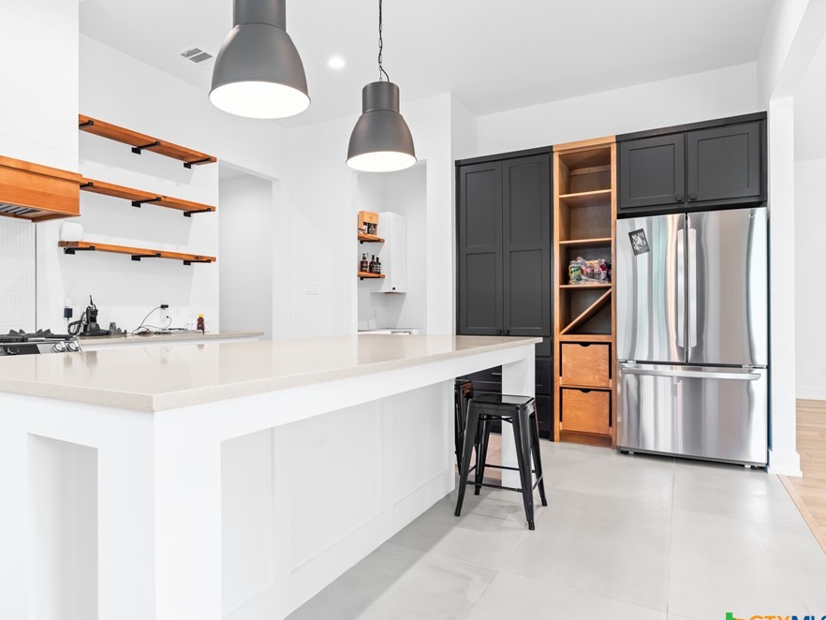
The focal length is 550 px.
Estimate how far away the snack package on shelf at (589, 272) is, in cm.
470.3
